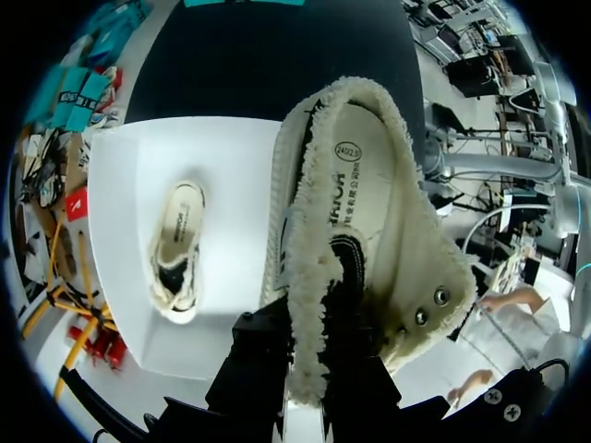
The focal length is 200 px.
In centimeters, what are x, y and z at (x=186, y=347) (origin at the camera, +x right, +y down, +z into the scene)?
(-20.9, 21.9, 26.1)

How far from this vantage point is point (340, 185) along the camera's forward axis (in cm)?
10.7

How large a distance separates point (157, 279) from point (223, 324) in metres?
0.174

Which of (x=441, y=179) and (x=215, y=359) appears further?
(x=441, y=179)

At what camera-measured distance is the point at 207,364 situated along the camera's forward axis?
0.801 feet

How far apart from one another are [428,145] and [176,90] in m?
1.303

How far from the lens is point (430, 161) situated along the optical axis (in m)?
0.981

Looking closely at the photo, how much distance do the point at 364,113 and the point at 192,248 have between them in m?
0.255

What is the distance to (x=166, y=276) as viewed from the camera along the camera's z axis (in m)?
0.239

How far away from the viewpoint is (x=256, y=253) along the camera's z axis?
0.351 m

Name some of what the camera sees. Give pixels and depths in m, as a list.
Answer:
- white box [232,157]: 0.299 m
- shoe [355,212]: 0.111 m

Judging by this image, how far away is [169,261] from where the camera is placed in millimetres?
231

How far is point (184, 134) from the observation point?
0.855 ft

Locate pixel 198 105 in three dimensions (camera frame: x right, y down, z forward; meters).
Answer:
(-0.180, -0.212, 0.256)

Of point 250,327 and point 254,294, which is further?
point 254,294

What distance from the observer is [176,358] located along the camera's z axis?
0.760 ft

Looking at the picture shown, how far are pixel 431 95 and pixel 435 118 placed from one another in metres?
0.742

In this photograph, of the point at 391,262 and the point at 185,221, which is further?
the point at 185,221
